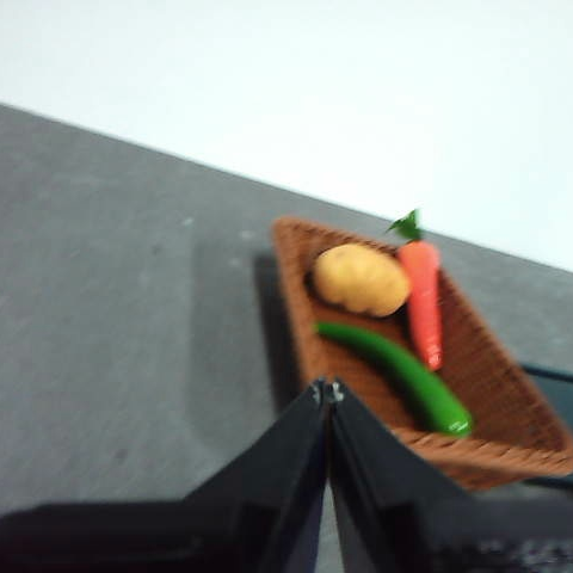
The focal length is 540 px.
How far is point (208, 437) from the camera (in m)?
0.339
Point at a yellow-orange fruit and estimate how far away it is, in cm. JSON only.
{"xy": [361, 278], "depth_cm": 49.0}
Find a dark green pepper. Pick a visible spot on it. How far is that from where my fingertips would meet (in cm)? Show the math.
Where the fingertips would meet: at (327, 396), depth ≈ 13.3 cm
Dark green pepper: at (396, 371), depth ≈ 43.2 cm
Ahead = object depth - fingertip depth = 43.2 - 13.3 = 29.9 cm
Right of the fingertips ≈ 5.5 cm
Down from the fingertips ≈ 4.1 cm
Distance = √(ahead² + right² + down²) = √(29.9² + 5.5² + 4.1²) = 30.7 cm
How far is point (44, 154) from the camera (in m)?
0.595
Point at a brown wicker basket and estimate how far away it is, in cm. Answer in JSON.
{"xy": [510, 412], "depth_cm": 41.6}
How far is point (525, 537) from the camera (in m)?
0.052
